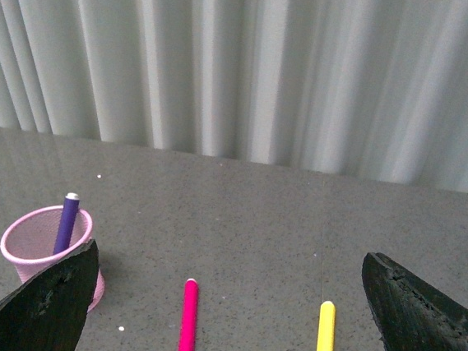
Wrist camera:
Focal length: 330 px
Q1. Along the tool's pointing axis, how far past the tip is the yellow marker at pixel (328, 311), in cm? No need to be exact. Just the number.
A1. 16

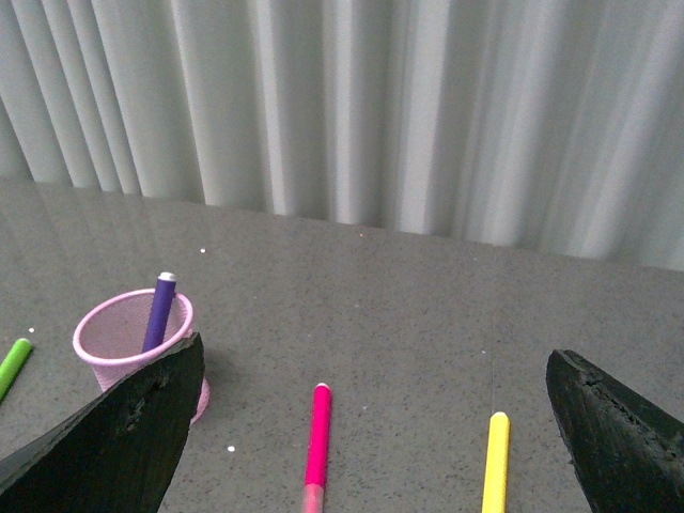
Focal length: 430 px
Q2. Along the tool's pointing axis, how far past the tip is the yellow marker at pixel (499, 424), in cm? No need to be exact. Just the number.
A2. 16

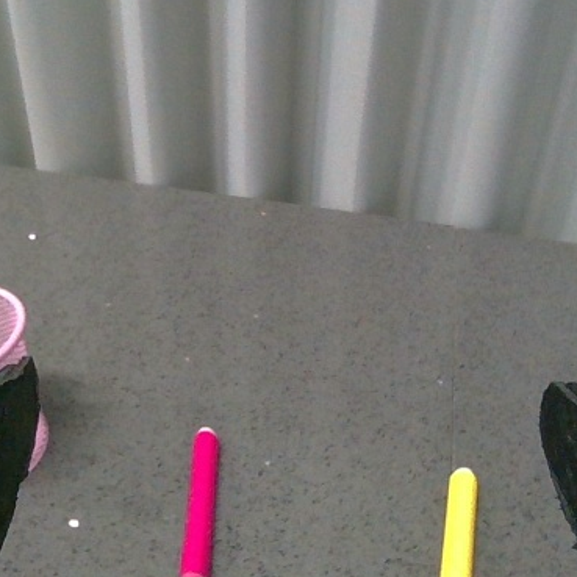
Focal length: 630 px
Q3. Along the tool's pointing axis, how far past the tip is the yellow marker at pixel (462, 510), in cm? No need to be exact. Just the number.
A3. 15

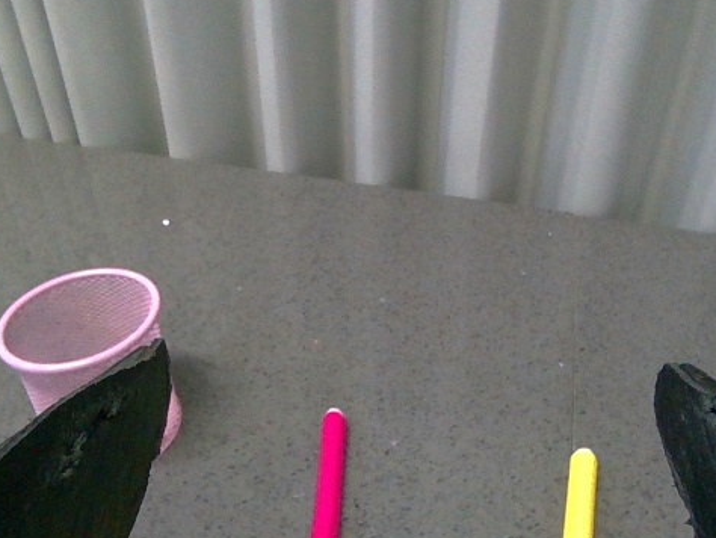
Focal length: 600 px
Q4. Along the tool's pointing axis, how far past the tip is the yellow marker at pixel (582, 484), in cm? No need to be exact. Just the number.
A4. 15

